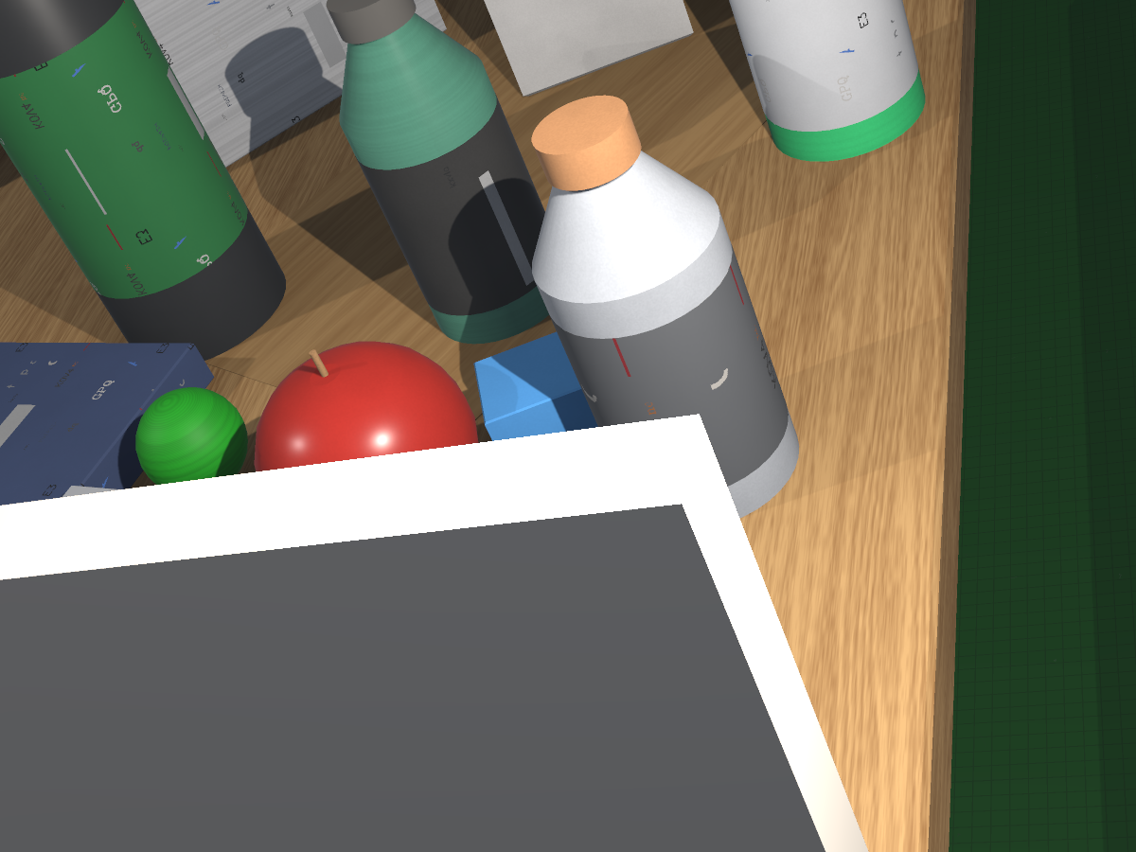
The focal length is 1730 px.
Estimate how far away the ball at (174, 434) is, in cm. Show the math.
Physical size ≈ 4.1 cm
Opposite edges: (136, 440), (245, 426)
Apparent size = √((245 - 136)² + (440 - 426)²) = 110 px
Distance = focal length × physical size / apparent size = 1730 × 4.1 / 110 = 64.5 cm
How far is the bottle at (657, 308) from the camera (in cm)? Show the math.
Physical size ≈ 5.9 cm
Opposite edges: (561, 343), (742, 279)
Apparent size = √((742 - 561)² + (343 - 279)²) = 192 px
Distance = focal length × physical size / apparent size = 1730 × 5.9 / 192 = 53.2 cm
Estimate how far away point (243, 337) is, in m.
0.76
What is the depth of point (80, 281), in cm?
85.3
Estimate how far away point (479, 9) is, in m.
0.93
